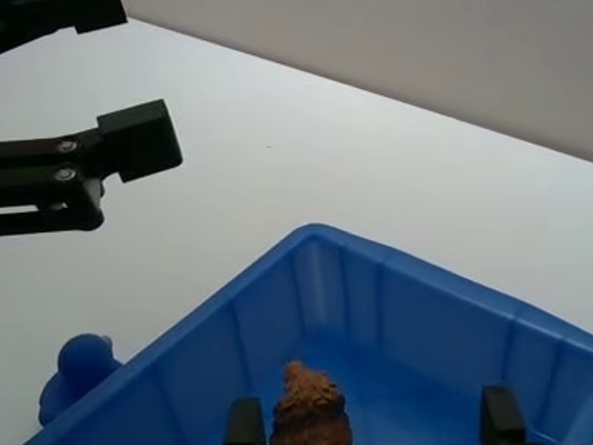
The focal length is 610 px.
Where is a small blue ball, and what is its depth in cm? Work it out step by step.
Pixel: (82, 358)
Edges: (40, 396), (109, 342)
Size in pixels = √((109 − 40)² + (396 − 342)²) = 88 px
Physical size ≈ 4.7 cm
Distance = focal length × physical size ÷ size in pixels = 610 × 4.7 ÷ 88 = 32.6 cm
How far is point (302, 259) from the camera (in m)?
0.33
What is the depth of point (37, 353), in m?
0.37
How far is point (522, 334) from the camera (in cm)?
27.8
